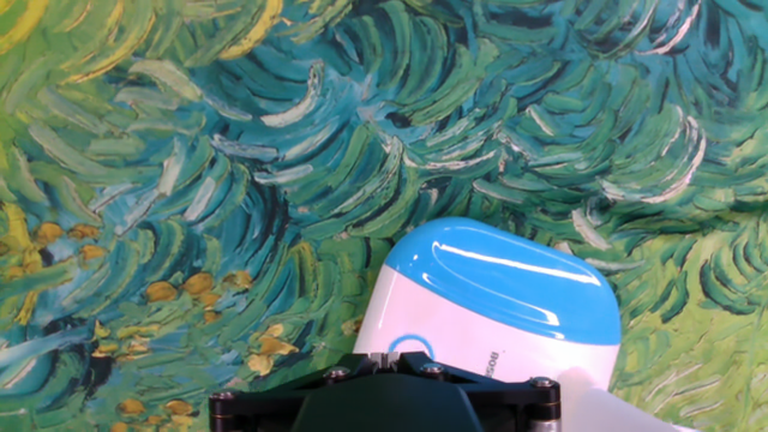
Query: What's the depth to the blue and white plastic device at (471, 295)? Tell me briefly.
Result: I'd estimate 31.0 centimeters.
